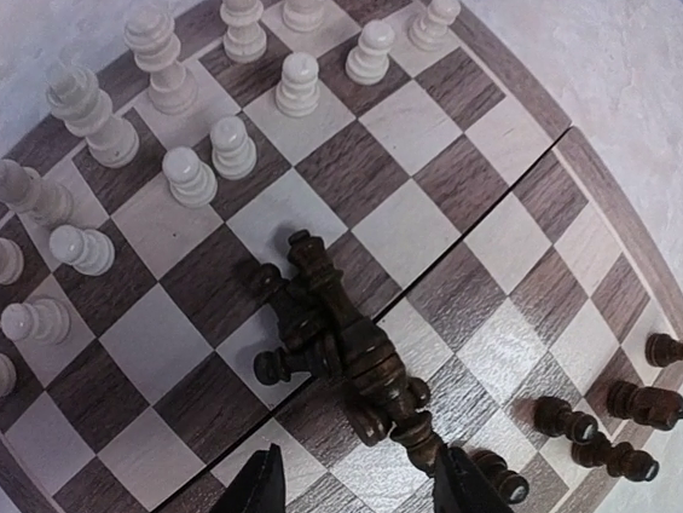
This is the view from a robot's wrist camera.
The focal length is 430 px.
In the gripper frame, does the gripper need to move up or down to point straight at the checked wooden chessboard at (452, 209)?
up

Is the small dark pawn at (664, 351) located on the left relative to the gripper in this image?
no

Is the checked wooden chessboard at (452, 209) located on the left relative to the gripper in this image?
no

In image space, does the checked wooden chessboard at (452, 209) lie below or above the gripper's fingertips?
above

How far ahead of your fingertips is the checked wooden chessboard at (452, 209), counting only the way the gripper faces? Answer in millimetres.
85 millimetres

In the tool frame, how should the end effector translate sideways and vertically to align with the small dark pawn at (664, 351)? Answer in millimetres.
143 millimetres right, then 22 millimetres down

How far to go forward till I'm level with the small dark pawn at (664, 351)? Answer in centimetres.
6.0 centimetres

